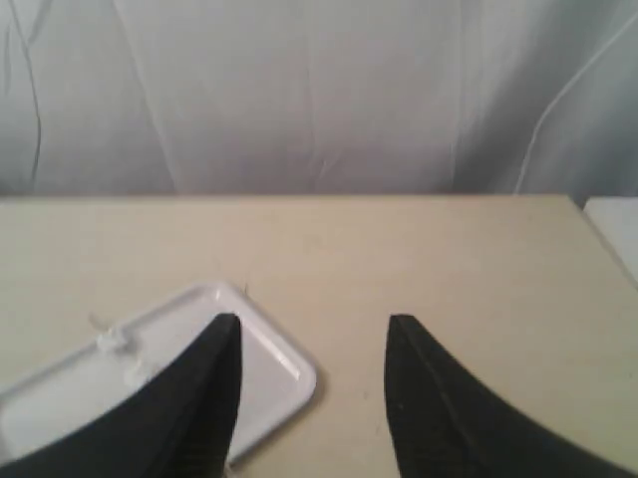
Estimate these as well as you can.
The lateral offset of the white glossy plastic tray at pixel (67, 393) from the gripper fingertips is 225mm left.
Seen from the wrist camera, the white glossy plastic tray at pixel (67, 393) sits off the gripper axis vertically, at 237mm down.
